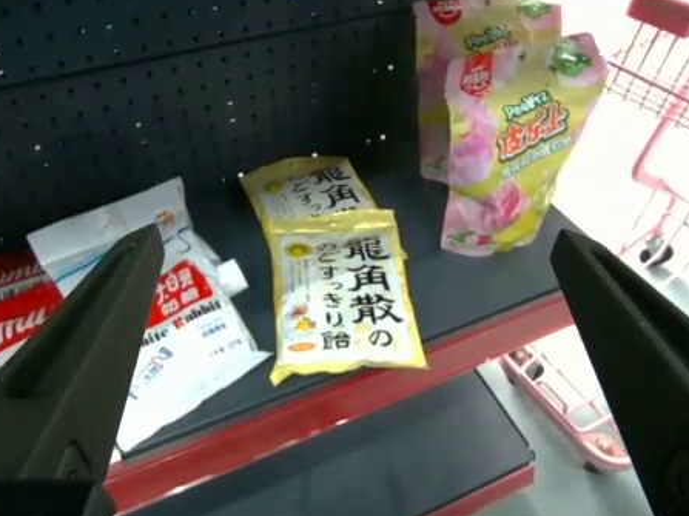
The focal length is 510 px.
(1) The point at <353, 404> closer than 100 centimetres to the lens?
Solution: yes
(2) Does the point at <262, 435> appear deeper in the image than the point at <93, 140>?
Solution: no
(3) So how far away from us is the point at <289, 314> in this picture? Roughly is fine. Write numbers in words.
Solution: forty-four centimetres
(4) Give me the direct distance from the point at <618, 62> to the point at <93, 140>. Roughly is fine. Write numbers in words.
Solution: fifty-eight centimetres
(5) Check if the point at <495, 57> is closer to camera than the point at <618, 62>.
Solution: yes
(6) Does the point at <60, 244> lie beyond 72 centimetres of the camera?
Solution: no
